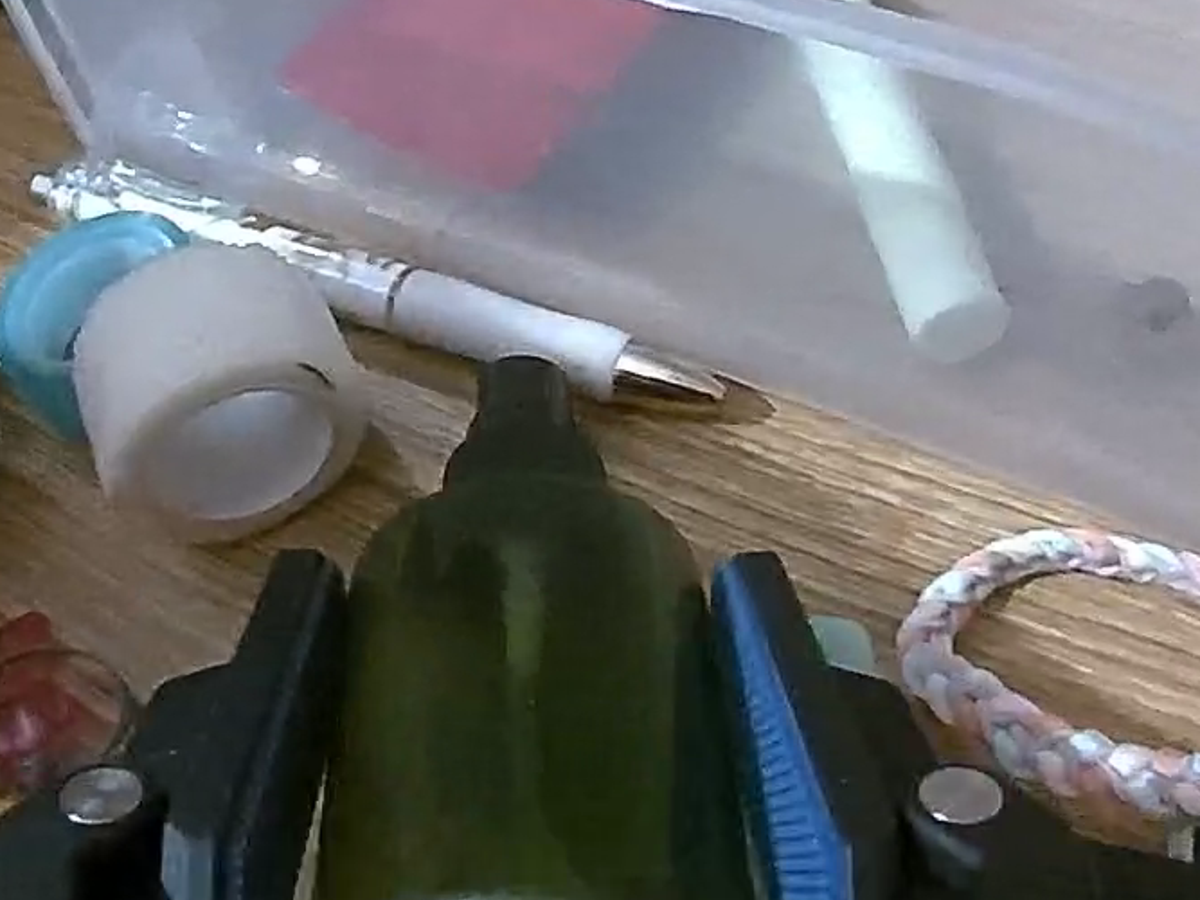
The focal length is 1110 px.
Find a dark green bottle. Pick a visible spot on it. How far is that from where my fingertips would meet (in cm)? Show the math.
Where the fingertips would meet: at (527, 617), depth ≈ 12.9 cm
Dark green bottle: at (533, 843), depth ≈ 8.0 cm
Forward = object depth − fingertip depth = 8.0 − 12.9 = -4.9 cm
Right of the fingertips ≈ 0.0 cm
Down from the fingertips ≈ 0.5 cm
Straight-line distance = √(forward² + right² + down²) = √((-4.9)² + 0.0² + 0.5²) = 4.9 cm
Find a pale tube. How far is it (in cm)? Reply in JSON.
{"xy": [913, 209], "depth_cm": 11.7}
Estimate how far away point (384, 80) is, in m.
0.149
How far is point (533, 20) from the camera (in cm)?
12.5
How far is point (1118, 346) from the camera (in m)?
0.116
